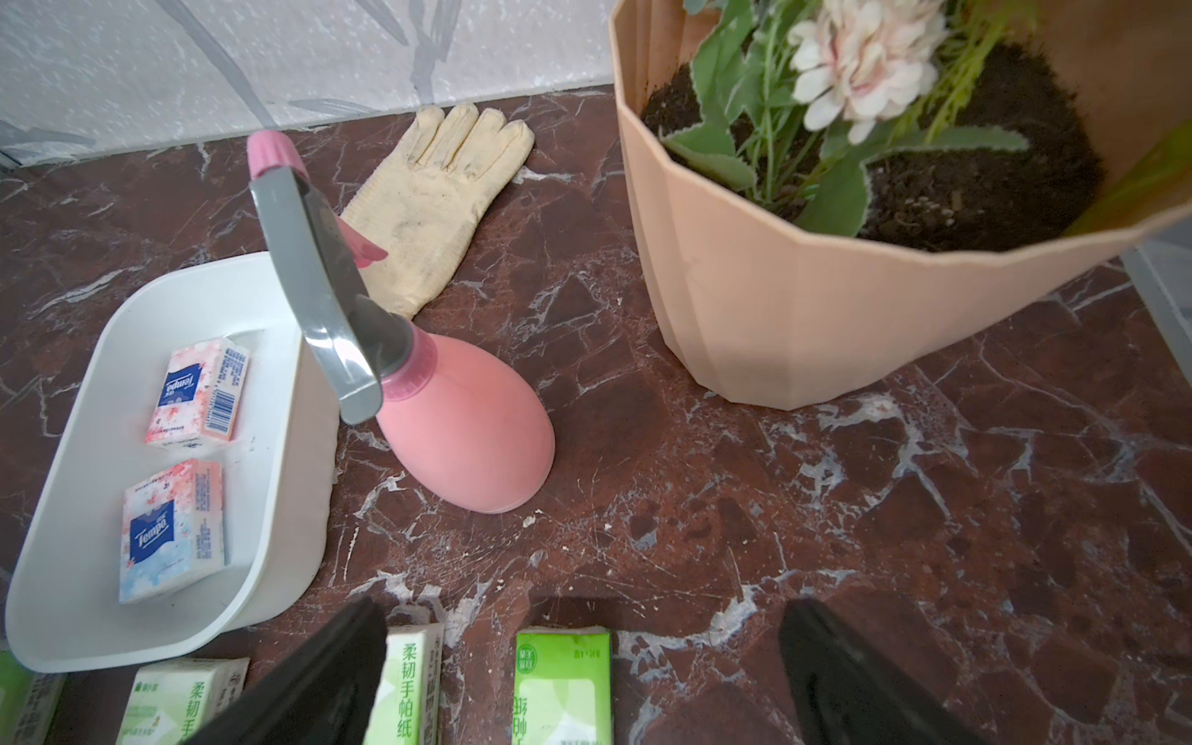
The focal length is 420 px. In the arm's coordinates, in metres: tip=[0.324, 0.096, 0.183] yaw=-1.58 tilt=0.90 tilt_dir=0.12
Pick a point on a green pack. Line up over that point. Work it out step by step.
Green pack: at (560, 676)
Where the gripper would land: (632, 591)
Error right in the image: about -0.037 m
Error up in the image: about -0.037 m
Image right, in the arm's axes = (cos(yaw), sin(yaw)) = (cos(-1.58), sin(-1.58)) = (-0.009, -1.000)
Image up, in the arm's axes = (-sin(yaw), cos(yaw)) = (1.000, -0.009)
Move = error right * image right + error up * image up = -0.037 * (-0.009, -1.000) + (-0.037) * (1.000, -0.009) = (-0.037, 0.037) m
Goal = tip + move = (0.324, 0.096) + (-0.037, 0.037) = (0.287, 0.133) m
Length of the move = sqrt((-0.037)^2 + 0.037^2) = 0.052 m
Already lined up (within 0.02 m)? 0.052 >= 0.02, so no
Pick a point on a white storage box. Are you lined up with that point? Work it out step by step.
White storage box: at (262, 580)
Where the gripper would land: (632, 591)
Error right in the image: about -0.199 m
Error up in the image: about 0.004 m
Image right, in the arm's axes = (cos(yaw), sin(yaw)) = (cos(-1.58), sin(-1.58)) = (-0.009, -1.000)
Image up, in the arm's axes = (-sin(yaw), cos(yaw)) = (1.000, -0.009)
Move = error right * image right + error up * image up = -0.199 * (-0.009, -1.000) + 0.004 * (1.000, -0.009) = (0.006, 0.199) m
Goal = tip + move = (0.324, 0.096) + (0.006, 0.199) = (0.330, 0.295) m
Length of the move = sqrt(0.006^2 + 0.199^2) = 0.199 m
Lined up (within 0.02 m)? 0.199 >= 0.02, so no
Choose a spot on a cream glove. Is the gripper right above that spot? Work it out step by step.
Cream glove: at (419, 205)
Where the gripper would land: (632, 591)
Error right in the image: about -0.184 m
Error up in the image: about 0.302 m
Image right, in the arm's axes = (cos(yaw), sin(yaw)) = (cos(-1.58), sin(-1.58)) = (-0.009, -1.000)
Image up, in the arm's axes = (-sin(yaw), cos(yaw)) = (1.000, -0.009)
Move = error right * image right + error up * image up = -0.184 * (-0.009, -1.000) + 0.302 * (1.000, -0.009) = (0.304, 0.181) m
Goal = tip + move = (0.324, 0.096) + (0.304, 0.181) = (0.628, 0.277) m
Length of the move = sqrt(0.304^2 + 0.181^2) = 0.354 m
Lined up (within 0.02 m)? 0.354 >= 0.02, so no
